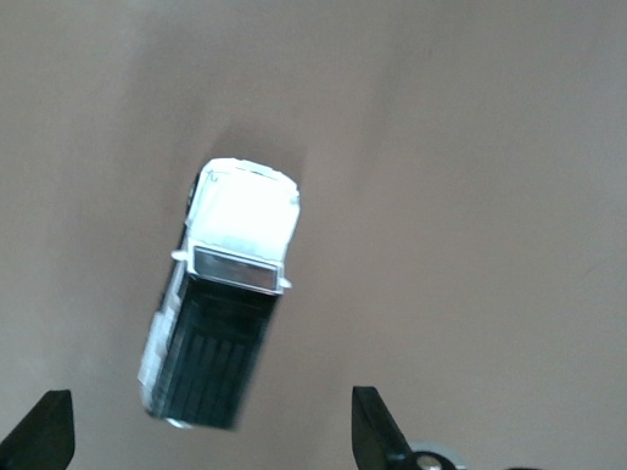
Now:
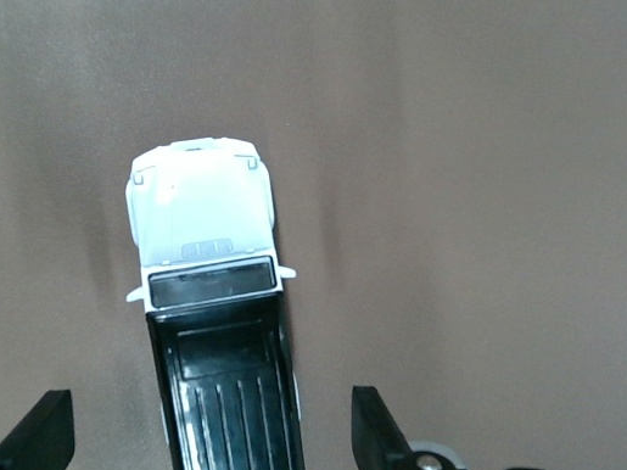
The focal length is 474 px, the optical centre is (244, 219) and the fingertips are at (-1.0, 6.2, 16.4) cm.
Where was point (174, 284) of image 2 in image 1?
[209, 259]
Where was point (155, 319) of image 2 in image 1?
[191, 278]
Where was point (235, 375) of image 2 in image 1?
[225, 336]
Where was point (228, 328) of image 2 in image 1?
[235, 304]
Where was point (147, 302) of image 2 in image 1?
[190, 265]
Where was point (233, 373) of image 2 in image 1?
[225, 334]
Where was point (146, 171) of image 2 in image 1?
[222, 174]
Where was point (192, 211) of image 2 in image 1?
[240, 215]
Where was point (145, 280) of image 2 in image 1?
[190, 248]
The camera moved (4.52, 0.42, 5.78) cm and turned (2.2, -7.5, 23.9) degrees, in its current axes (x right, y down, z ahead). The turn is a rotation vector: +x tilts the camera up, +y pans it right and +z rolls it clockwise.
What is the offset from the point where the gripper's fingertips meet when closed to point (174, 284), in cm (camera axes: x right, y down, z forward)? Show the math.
Match in image 1: (209, 259)
Lens distortion: small
Without the rotation = (209, 259) rotated by (-2.2, 7.5, -23.9) degrees = (292, 275)
Parallax in x = 292 - 174 = 118 px
Pixels from centre = 292 - 244 = 48 px
Depth = (focal length * move right - pixels from centre * move ahead) / parallax = (474 * 4.52 - 48 * 5.78) / 118 = (2142.48 - 277.44) / 118 = 1865.04 / 118 = 15.8 cm
Right of the camera = (x - centre x) * depth / focal length = (174 - 244) * 15.8 / 474 = -2.3 cm
Down from the camera = (y - centre y) * depth / focal length = (284 - 219) * 15.8 / 474 = 2.2 cm
Offset = (right, down, depth) - fingertips = (-2.3, 2.2, 15.8) - (-1.0, 6.2, 16.4) = (-1.3, -4.0, -0.6) cm
Would the fingertips close on that exact spot? no
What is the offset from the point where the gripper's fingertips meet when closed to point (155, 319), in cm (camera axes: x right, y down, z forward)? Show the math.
Match in image 1: (191, 278)
Lens distortion: small
Without the rotation = (191, 278) rotated by (-2.2, 7.5, -23.9) degrees = (284, 300)
Parallax in x = 284 - 155 = 129 px
Pixels from centre = 284 - 244 = 40 px
Depth = (focal length * move right - pixels from centre * move ahead) / parallax = (474 * 4.52 - 40 * 5.78) / 129 = (2142.48 - 231.2) / 129 = 1911.28 / 129 = 14.8 cm
Right of the camera = (x - centre x) * depth / focal length = (155 - 244) * 14.8 / 474 = -2.8 cm
Down from the camera = (y - centre y) * depth / focal length = (319 - 219) * 14.8 / 474 = 3.1 cm
Offset = (right, down, depth) - fingertips = (-2.8, 3.1, 14.8) - (-1.0, 6.2, 16.4) = (-1.8, -3.1, -1.6) cm
Would the fingertips close on that exact spot? no
